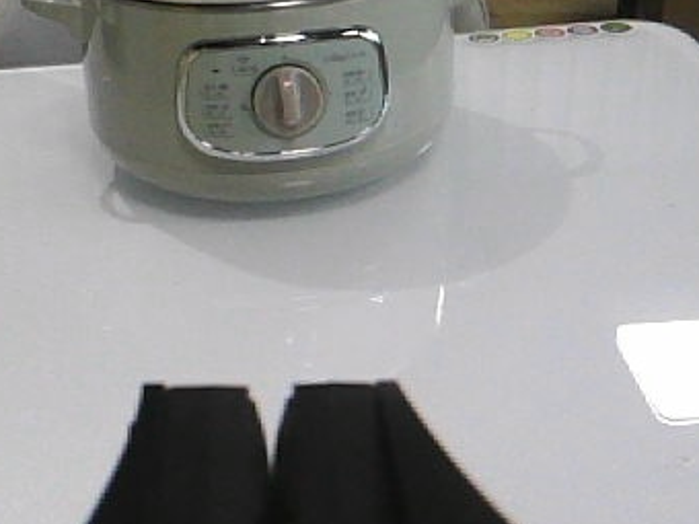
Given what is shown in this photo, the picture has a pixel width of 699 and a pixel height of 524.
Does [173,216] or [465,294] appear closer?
[465,294]

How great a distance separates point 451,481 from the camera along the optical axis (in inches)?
3.89

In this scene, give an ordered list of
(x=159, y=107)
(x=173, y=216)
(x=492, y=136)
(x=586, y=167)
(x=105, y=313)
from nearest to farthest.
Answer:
1. (x=105, y=313)
2. (x=159, y=107)
3. (x=173, y=216)
4. (x=586, y=167)
5. (x=492, y=136)

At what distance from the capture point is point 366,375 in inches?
19.21

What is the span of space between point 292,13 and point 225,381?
0.204 meters

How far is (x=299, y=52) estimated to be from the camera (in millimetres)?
552

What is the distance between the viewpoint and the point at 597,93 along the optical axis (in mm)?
774

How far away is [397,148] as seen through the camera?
61.7cm

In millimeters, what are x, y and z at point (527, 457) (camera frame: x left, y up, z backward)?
(-74, -81, -441)

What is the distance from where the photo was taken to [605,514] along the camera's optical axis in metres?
0.414

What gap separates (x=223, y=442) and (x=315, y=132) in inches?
18.83

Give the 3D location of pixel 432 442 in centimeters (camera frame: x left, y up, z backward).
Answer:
(-0.8, -1.8, -10.5)

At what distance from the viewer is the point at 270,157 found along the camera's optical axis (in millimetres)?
578

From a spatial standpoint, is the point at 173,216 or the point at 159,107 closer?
the point at 159,107

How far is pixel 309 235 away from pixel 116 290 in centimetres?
12.0

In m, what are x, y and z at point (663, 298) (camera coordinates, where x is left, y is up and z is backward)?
(-0.161, -0.018, -0.545)

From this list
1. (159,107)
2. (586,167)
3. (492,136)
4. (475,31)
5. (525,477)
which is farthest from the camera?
(475,31)

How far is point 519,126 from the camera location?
2.391ft

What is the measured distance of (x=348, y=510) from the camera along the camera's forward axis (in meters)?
0.099

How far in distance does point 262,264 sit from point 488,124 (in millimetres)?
237

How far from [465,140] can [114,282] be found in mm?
276

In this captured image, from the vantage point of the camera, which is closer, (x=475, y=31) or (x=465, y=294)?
(x=465, y=294)

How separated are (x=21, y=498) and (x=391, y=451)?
363mm
